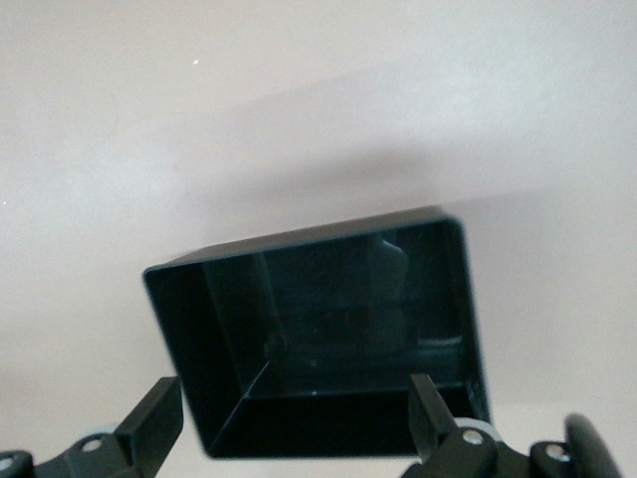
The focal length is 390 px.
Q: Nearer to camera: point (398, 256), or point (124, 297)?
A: Point (398, 256)
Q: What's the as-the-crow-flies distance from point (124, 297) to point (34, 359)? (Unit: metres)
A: ~0.236 m
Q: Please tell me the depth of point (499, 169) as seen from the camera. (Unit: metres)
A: ~0.391 m
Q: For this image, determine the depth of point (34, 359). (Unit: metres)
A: ~0.626 m
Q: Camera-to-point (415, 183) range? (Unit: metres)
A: ~0.413 m
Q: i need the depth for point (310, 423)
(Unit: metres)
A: ~0.427 m
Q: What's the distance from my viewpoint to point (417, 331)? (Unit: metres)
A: ~0.437 m
